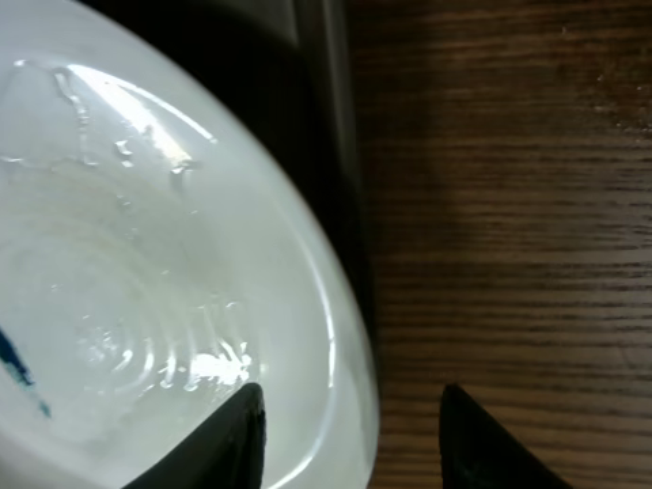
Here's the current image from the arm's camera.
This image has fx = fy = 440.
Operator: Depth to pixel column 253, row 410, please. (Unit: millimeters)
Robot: 86
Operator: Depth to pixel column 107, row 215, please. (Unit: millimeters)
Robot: 120
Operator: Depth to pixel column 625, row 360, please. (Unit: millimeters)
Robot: 111
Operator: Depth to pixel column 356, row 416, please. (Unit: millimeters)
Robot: 127
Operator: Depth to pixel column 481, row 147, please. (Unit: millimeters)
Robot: 96
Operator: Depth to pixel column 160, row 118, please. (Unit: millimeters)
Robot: 104
